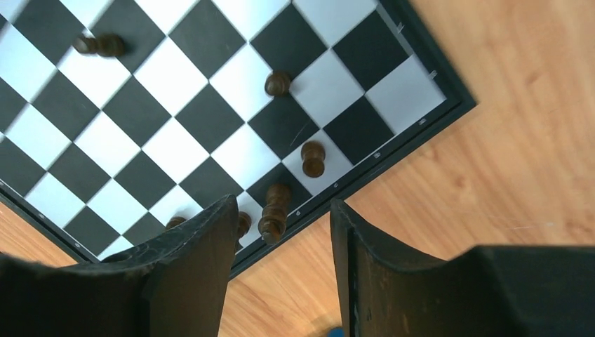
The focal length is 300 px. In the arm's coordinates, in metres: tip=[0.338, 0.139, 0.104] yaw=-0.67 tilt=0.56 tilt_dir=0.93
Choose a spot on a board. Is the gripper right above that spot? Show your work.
Board: at (147, 131)
Spot straight below the gripper: (288, 163)
Error right in the image ≈ -0.098 m
Error up in the image ≈ 0.023 m
Image right, in the arm's axes = (cos(yaw), sin(yaw)) = (cos(-0.67), sin(-0.67)) = (0.784, -0.621)
Image up, in the arm's axes = (-sin(yaw), cos(yaw)) = (0.621, 0.784)
Move = error right * image right + error up * image up = -0.098 * (0.784, -0.621) + 0.023 * (0.621, 0.784) = (-0.063, 0.079) m
Target = tip + move = (0.338, 0.139) + (-0.063, 0.079) = (0.275, 0.218) m
Distance to move = sqrt((-0.063)^2 + 0.079^2) = 0.101 m
Lined up (within 0.02 m)? 0.101 >= 0.02, so no
